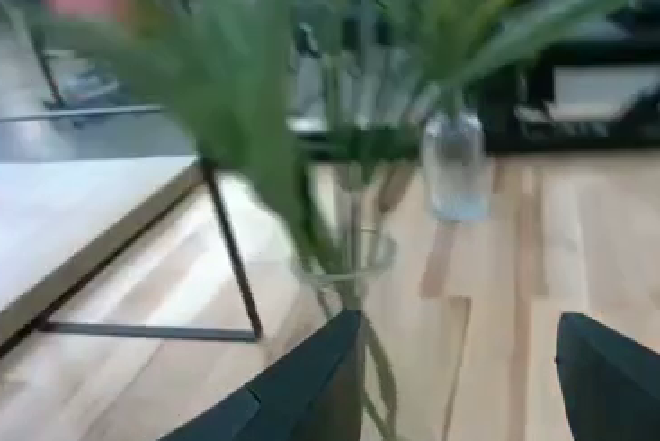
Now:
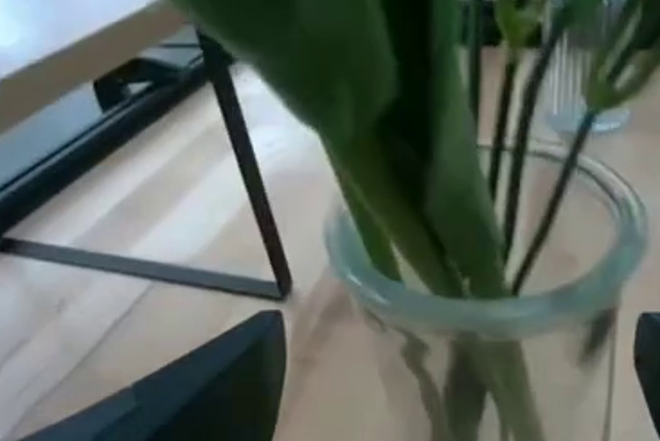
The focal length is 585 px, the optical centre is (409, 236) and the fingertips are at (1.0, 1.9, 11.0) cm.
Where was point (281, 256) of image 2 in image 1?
[257, 309]
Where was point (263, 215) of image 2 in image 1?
[247, 282]
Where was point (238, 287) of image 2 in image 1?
[225, 336]
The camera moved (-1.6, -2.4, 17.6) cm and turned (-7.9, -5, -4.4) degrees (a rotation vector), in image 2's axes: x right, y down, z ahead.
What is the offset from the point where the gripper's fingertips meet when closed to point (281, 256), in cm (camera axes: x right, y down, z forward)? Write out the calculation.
Match in image 1: (257, 309)
Lens distortion: small
Without the rotation = (257, 309) rotated by (7.9, 5, 4.4) degrees = (309, 218)
Shift in y = 218 − 256 = -38 px
Pixels from centre = 218 − 236 = -18 px
Depth = (focal length × move down − pixels from centre × move ahead) ÷ shift = (585 × (-2.4) − (-18) × 17.6) ÷ (-38) = (-1404 − (-316.8)) ÷ (-38) = -1087.2 ÷ (-38) = 28.6 cm
Right of the camera = (x − centre x) × depth ÷ focal length = (281 − 409) × 28.6 ÷ 585 = -6.3 cm
Down from the camera = (y − centre y) × depth ÷ focal length = (256 − 236) × 28.6 ÷ 585 = 1.0 cm
From the fingertips = (right, down, depth) − fingertips = (-6.3, 1.0, 28.6) − (1.0, 1.9, 11.0) = (-7.3, -0.9, 17.6) cm
If I closed now, would that point be between the fingertips? no
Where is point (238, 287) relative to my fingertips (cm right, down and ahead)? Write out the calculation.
Match in image 1: (225, 336)
Lens distortion: small
Without the rotation = (225, 336) rotated by (7.9, 5, 4.4) degrees = (278, 241)
Shift in y = 241 − 287 = -46 px
Pixels from centre = 241 − 236 = 5 px
Depth = (focal length × move down − pixels from centre × move ahead) ÷ shift = (585 × (-2.4) − 5 × 17.6) ÷ (-46) = (-1404 − 88) ÷ (-46) = -1492 ÷ (-46) = 32.4 cm
Right of the camera = (x − centre x) × depth ÷ focal length = (238 − 409) × 32.4 ÷ 585 = -9.5 cm
Down from the camera = (y − centre y) × depth ÷ focal length = (287 − 236) × 32.4 ÷ 585 = 2.8 cm
From the fingertips = (right, down, depth) − fingertips = (-9.5, 2.8, 32.4) − (1.0, 1.9, 11.0) = (-10.5, 0.9, 21.4) cm
If I closed now, would that point be between the fingertips? no
